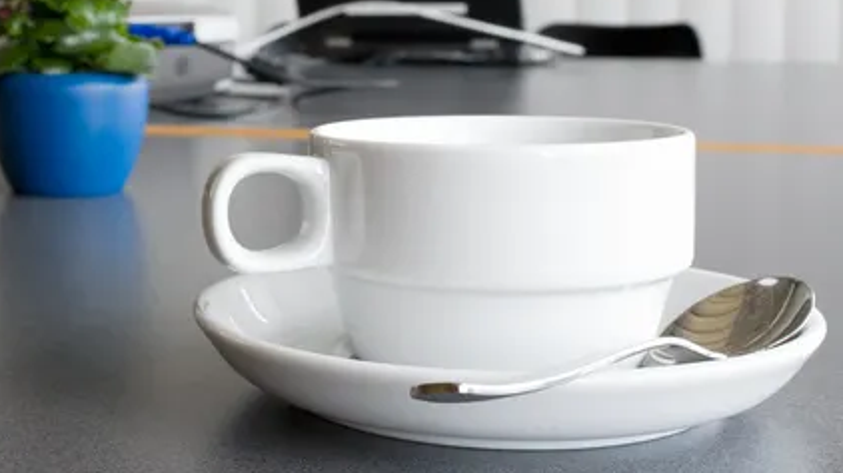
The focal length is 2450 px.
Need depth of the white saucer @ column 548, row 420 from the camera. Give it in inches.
I'd estimate 21.7 in.
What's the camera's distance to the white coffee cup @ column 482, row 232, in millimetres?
Roughly 583 mm from the viewpoint.
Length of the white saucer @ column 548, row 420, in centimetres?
12.8 cm or so.
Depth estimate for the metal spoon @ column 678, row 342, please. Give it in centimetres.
I'd say 57.3 cm.
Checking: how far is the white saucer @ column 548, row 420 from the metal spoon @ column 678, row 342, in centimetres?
About 4.3 cm.
